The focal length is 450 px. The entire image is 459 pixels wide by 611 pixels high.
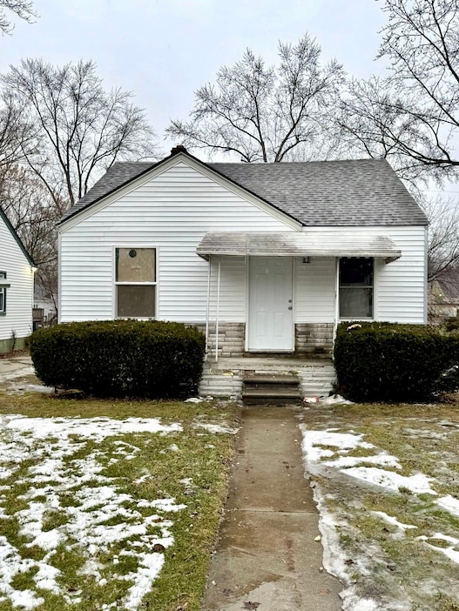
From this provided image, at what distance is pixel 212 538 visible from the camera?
10.7ft

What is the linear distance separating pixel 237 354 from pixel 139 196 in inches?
166

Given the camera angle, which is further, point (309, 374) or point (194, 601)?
point (309, 374)

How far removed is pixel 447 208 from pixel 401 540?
26.8m

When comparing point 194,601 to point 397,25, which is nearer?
point 194,601

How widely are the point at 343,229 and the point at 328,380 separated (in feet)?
12.7

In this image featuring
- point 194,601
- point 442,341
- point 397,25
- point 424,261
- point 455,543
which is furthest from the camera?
point 397,25

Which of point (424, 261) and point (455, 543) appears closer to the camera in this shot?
point (455, 543)

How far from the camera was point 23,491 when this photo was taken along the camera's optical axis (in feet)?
13.3

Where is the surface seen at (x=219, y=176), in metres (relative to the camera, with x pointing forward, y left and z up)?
(10.26, 0.21, 2.94)

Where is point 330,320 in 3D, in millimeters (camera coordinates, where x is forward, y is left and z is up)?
(9970, -2257, -338)

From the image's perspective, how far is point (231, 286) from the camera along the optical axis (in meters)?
10.1

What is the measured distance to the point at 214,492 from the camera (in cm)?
407

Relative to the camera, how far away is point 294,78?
25.3 m

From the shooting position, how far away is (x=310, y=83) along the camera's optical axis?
82.4ft

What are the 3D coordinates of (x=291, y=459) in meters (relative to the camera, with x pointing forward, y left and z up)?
(5.07, -0.70, -1.73)

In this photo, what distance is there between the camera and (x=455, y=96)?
15.1m

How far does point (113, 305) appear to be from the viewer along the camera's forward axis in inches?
410

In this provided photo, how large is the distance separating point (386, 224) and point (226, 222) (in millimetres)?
3670

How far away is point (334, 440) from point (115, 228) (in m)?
7.08

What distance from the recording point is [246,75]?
26.2m

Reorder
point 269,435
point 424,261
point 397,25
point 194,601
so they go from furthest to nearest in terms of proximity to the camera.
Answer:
1. point 397,25
2. point 424,261
3. point 269,435
4. point 194,601

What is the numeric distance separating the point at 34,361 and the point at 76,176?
2304 cm
